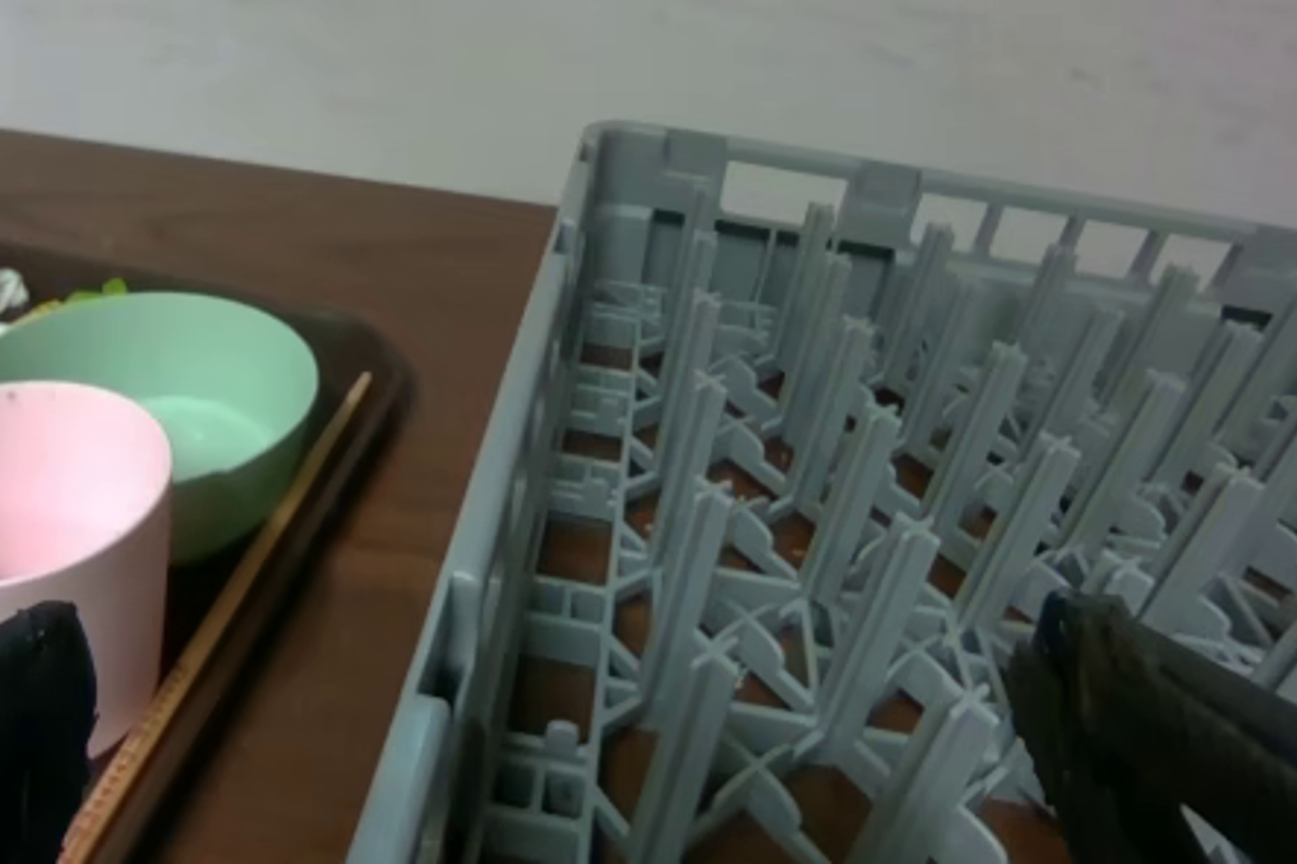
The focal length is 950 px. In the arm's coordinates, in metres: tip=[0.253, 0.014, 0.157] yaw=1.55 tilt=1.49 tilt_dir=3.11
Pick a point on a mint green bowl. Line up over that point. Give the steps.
Mint green bowl: at (191, 352)
Going straight down, the gripper lands: below the picture
Error right in the picture ≈ -0.123 m
Error up in the picture ≈ 0.247 m
Picture right, in the arm's axes = (cos(yaw), sin(yaw)) = (cos(1.55), sin(1.55)) = (0.021, 1.000)
Picture up, in the arm's axes = (-sin(yaw), cos(yaw)) = (-1.000, 0.021)
Move = error right · picture right + error up · picture up = -0.123 · (0.021, 1.000) + 0.247 · (-1.000, 0.021) = (-0.250, -0.118) m
New position = tip + move = (0.253, 0.014) + (-0.250, -0.118) = (0.003, -0.104) m
Distance to move = √((-0.250)² + (-0.118)²) = 0.276 m
Lined up to begin with (within 0.02 m)? 0.276 ≥ 0.02, so no
